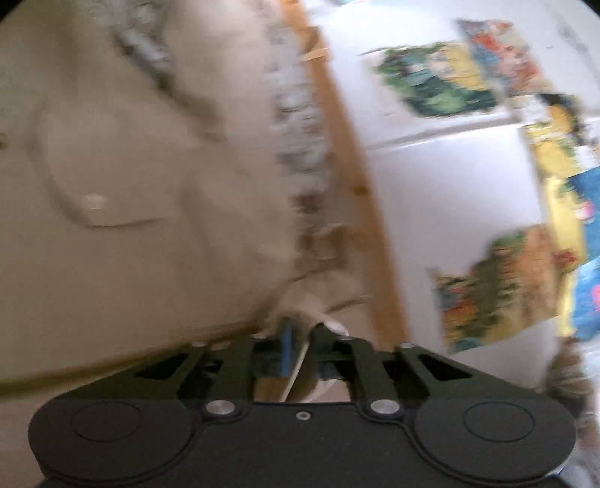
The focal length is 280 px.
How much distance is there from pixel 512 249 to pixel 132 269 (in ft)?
2.54

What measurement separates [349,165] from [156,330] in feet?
1.74

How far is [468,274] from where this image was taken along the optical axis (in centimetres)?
61.5

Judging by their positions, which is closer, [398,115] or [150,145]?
[150,145]

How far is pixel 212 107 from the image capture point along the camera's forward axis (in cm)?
31.6

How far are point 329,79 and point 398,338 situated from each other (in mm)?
642

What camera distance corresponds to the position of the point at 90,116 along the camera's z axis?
154 millimetres

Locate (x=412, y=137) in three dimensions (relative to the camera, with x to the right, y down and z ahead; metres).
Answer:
(0.271, -0.303, 0.620)

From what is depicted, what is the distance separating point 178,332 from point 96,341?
8.9cm

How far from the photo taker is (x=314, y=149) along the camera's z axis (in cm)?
54.8

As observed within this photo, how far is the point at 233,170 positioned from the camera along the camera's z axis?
0.36m

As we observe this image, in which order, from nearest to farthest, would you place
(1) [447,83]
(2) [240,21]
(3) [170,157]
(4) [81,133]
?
(4) [81,133], (3) [170,157], (2) [240,21], (1) [447,83]

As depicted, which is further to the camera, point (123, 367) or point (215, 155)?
point (215, 155)

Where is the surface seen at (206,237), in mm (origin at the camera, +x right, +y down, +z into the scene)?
(-109, -23, 300)

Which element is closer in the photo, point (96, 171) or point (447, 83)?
point (96, 171)

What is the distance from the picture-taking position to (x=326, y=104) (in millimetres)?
598

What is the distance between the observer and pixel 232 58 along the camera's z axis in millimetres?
333

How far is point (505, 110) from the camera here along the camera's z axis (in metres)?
0.55

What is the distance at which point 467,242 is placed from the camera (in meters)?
0.61

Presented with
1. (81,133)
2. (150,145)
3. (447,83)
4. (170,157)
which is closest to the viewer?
(81,133)

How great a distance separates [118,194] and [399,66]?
2.467ft

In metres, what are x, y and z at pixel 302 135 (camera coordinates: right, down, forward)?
(-0.004, -0.241, 0.516)

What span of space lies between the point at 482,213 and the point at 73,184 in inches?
29.94
